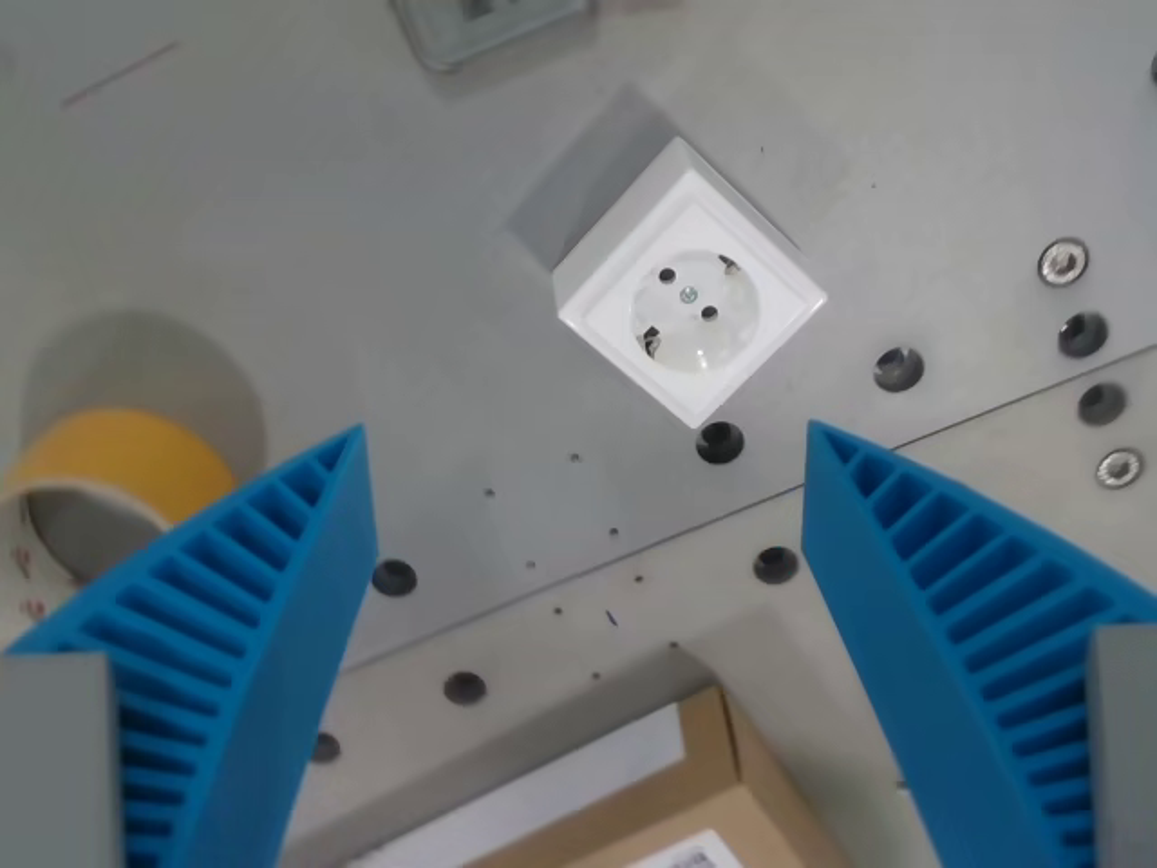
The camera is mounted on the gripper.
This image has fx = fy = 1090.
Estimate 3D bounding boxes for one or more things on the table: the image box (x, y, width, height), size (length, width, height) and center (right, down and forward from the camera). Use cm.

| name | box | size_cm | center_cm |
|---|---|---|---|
| white power socket | [553, 139, 273, 288] | [6.3, 6.3, 5.2] | [3.4, -5.3, 35.9] |

